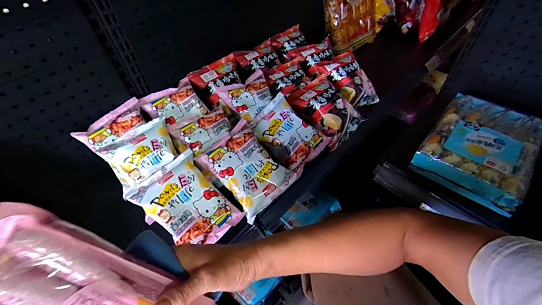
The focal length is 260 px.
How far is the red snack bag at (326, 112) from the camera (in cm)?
62.1
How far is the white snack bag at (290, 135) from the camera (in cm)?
58.1
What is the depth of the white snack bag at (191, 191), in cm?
47.4
